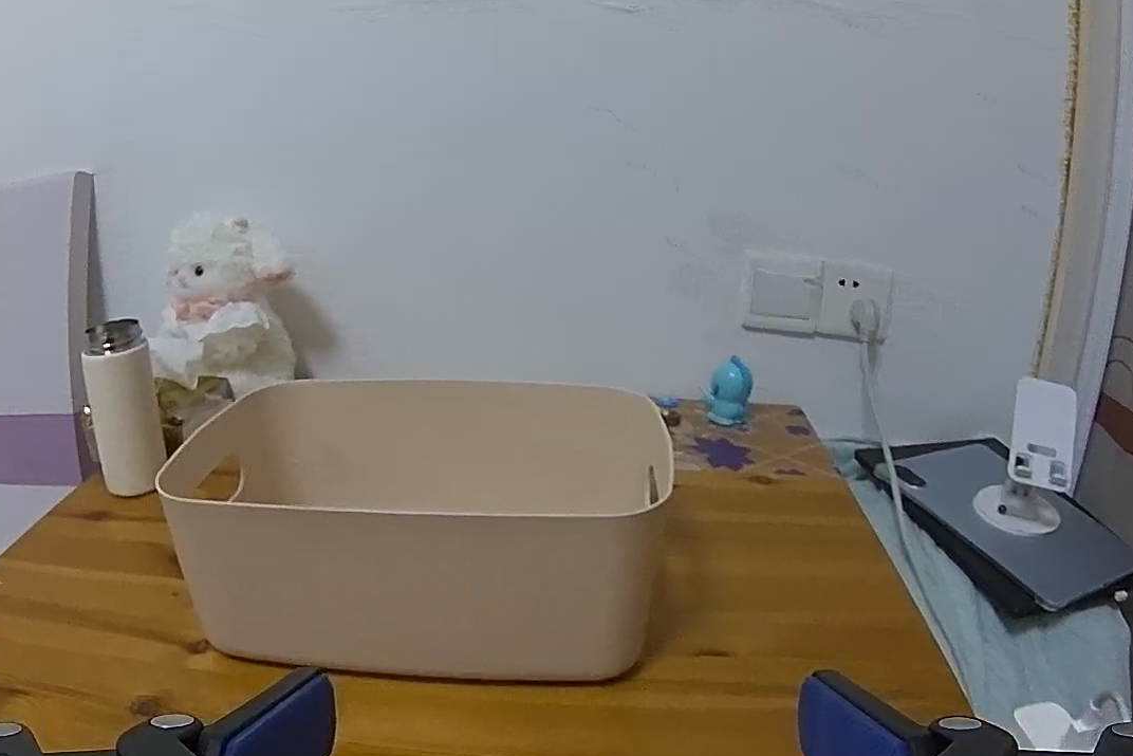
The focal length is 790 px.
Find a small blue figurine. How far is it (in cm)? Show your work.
Pixel: (731, 381)
Endpoints: (721, 425), (736, 356)
Apparent size = sqrt((736 - 721)^2 + (425 - 356)^2) = 71 px
True size: about 7.4 cm
Depth = focal length * true size / apparent size = 790 * 7.4 / 71 = 82.3 cm
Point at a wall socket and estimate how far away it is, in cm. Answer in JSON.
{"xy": [849, 280], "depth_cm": 82.4}
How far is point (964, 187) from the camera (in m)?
0.770
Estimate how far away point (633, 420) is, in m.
0.545
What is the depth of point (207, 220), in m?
0.728
